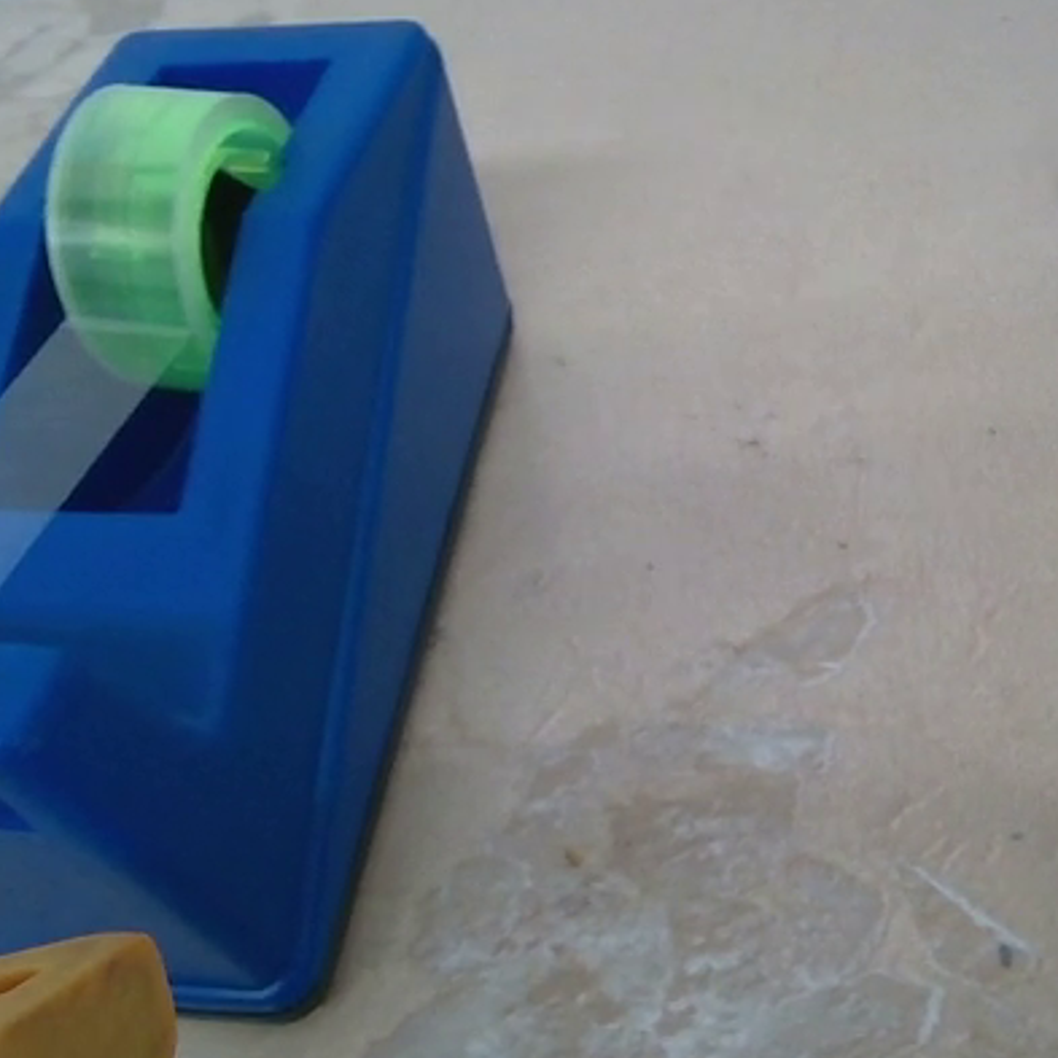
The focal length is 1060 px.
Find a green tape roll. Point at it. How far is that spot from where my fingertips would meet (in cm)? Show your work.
Where the fingertips would meet: pixel (696, 989), depth ~ 9.4 cm
Green tape roll: pixel (160, 170), depth ~ 13.8 cm
Forward = object depth - fingertip depth = 13.8 - 9.4 = 4.4 cm
Right of the fingertips ~ -7.0 cm
Down from the fingertips ~ -9.1 cm
Distance = sqrt(forward**2 + right**2 + down**2) = sqrt(4.4**2 + (-7.0)**2 + (-9.1)**2) = 12.3 cm
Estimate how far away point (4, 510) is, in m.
0.124
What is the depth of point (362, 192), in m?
0.159
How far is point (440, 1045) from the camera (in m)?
0.145
